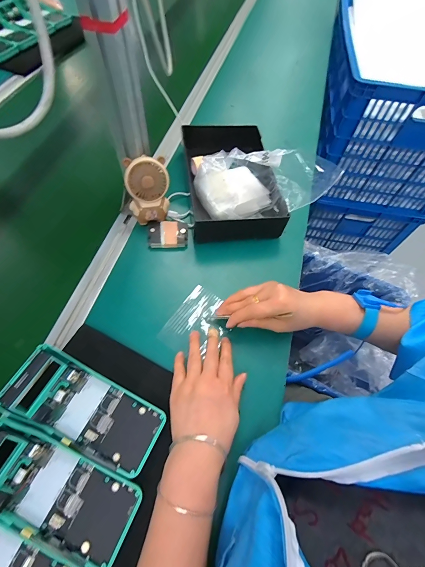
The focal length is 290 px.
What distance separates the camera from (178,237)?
1.620 ft

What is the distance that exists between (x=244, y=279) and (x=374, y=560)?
0.389m

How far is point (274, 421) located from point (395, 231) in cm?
100.2

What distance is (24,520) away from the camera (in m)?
0.294

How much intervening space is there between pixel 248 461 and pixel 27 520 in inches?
9.34

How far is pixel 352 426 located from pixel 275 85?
190.6cm

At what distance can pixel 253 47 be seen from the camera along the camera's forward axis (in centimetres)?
153.9

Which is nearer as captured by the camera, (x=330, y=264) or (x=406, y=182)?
(x=330, y=264)

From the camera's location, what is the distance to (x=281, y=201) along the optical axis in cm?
49.8

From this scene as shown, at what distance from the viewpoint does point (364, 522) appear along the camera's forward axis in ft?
0.638

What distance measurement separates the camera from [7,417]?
0.299 m

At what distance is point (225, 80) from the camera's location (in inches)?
66.28

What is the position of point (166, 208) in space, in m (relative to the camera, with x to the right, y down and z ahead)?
(-0.079, -0.130, 0.491)

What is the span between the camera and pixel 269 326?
1.287 feet

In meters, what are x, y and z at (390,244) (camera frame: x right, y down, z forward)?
(0.709, -0.157, 1.135)

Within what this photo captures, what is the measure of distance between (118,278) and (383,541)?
0.420 m

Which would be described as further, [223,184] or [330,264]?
[330,264]

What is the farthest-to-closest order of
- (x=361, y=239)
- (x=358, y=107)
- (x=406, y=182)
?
(x=361, y=239) > (x=406, y=182) > (x=358, y=107)

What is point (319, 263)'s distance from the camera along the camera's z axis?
680mm

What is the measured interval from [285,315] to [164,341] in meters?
0.174

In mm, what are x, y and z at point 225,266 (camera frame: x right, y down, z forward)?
(22, -31, 513)

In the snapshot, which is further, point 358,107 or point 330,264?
point 358,107

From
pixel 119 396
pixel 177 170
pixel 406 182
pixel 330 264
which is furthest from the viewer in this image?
pixel 406 182
